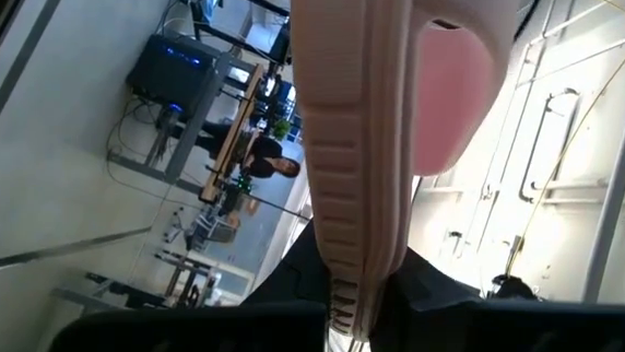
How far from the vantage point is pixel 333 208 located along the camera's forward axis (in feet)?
0.225

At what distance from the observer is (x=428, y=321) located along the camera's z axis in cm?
5.0

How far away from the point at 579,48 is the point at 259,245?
364.3 centimetres

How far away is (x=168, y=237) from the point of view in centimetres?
417.3

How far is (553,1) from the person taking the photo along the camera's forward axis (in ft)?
10.628

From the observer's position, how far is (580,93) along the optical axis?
262.4 centimetres

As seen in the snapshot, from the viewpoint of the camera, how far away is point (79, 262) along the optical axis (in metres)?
3.129

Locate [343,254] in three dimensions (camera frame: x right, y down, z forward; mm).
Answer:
(6, 16, 72)

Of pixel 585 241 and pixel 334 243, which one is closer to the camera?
pixel 334 243

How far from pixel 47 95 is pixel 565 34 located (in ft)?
12.612

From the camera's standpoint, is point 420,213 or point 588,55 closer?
point 588,55

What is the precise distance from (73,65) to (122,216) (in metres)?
2.039

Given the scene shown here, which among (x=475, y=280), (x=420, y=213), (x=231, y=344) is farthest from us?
(x=420, y=213)

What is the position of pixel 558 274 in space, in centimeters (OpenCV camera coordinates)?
(158.9, 63.8, 225.9)

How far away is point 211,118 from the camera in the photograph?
3.315 metres

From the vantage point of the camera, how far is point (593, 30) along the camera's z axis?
8.959 ft

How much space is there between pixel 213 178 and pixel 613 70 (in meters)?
3.086

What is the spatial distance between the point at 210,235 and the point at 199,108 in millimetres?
1741

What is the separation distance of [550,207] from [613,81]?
968mm

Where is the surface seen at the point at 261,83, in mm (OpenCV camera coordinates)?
(-493, -897, 3440)

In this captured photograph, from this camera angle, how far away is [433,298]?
6.1 centimetres

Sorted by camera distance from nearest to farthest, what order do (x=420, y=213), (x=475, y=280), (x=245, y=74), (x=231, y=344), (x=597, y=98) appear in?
1. (x=231, y=344)
2. (x=597, y=98)
3. (x=475, y=280)
4. (x=245, y=74)
5. (x=420, y=213)

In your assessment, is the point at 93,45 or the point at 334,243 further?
the point at 93,45
